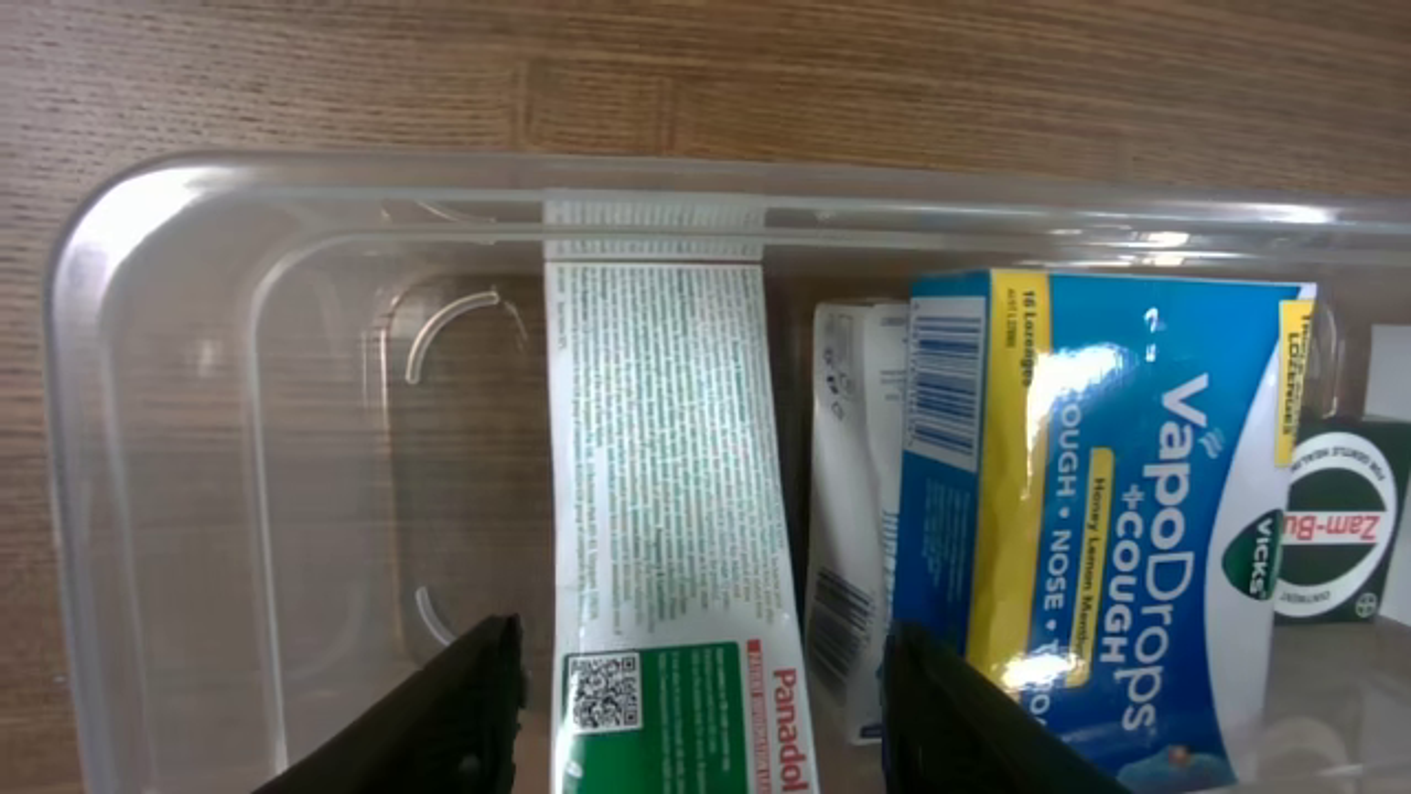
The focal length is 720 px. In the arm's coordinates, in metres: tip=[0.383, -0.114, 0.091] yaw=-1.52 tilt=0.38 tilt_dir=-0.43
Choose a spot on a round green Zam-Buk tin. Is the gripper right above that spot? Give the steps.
Round green Zam-Buk tin: at (1341, 541)
Where the gripper would land: (636, 477)
Error right in the image ≈ 0.204 m
Error up in the image ≈ -0.020 m
Image right, in the arm's axes = (cos(yaw), sin(yaw)) = (cos(-1.52), sin(-1.52)) = (0.051, -0.999)
Image up, in the arm's axes = (-sin(yaw), cos(yaw)) = (0.999, 0.051)
Move = error right × image right + error up × image up = 0.204 × (0.051, -0.999) + (-0.020) × (0.999, 0.051) = (-0.010, -0.205) m
New position = tip + move = (0.383, -0.114) + (-0.010, -0.205) = (0.373, -0.319) m
Distance to move = √((-0.010)² + (-0.205)²) = 0.205 m
Lined up (within 0.02 m)? 0.205 ≥ 0.02, so no
